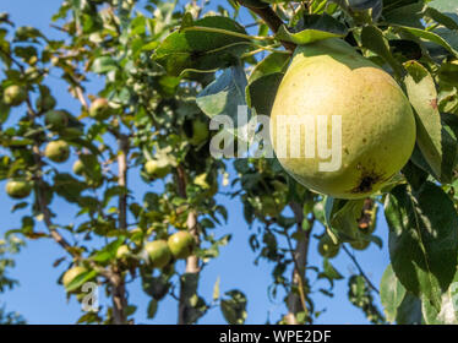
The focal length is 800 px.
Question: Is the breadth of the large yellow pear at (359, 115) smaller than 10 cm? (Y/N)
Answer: Y

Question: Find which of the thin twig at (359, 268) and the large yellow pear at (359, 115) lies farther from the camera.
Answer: the thin twig

